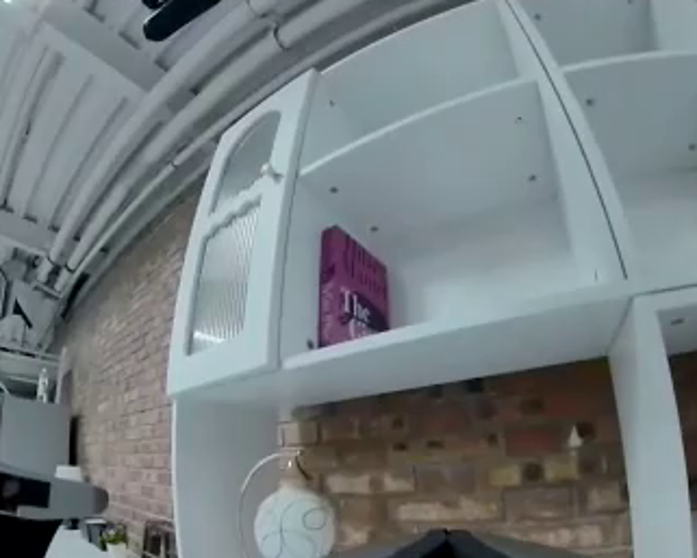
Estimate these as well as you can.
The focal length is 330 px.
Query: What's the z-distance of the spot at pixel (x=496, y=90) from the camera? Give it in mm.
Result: 404 mm
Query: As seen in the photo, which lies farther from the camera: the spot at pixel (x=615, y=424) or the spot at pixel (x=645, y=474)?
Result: the spot at pixel (x=615, y=424)
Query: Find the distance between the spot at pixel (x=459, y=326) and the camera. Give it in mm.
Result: 295 mm
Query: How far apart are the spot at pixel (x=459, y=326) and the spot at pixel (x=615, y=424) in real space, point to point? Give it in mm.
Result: 377 mm
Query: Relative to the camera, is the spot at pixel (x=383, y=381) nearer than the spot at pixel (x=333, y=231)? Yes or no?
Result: yes
